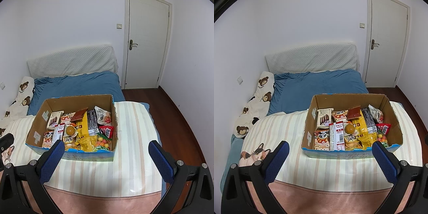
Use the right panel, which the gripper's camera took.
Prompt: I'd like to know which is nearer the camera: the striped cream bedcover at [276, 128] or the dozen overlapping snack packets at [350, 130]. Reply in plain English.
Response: For the striped cream bedcover at [276, 128] versus the dozen overlapping snack packets at [350, 130], closer to the camera is the dozen overlapping snack packets.

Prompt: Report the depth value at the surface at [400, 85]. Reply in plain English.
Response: The surface at [400, 85] has a depth from the camera of 172.8 cm.

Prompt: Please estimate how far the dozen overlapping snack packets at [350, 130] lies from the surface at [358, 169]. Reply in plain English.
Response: A string stretched from the dozen overlapping snack packets at [350, 130] to the surface at [358, 169] would measure 16.1 cm.

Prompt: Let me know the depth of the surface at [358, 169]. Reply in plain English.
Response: From the lens, the surface at [358, 169] is about 30.1 cm away.

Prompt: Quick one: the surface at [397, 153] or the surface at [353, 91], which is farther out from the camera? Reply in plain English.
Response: Seen from the camera, of the surface at [353, 91] and the surface at [397, 153] the further one is the surface at [353, 91].

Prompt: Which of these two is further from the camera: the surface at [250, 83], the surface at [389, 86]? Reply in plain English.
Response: Seen from the camera, of the surface at [250, 83] and the surface at [389, 86] the further one is the surface at [389, 86].

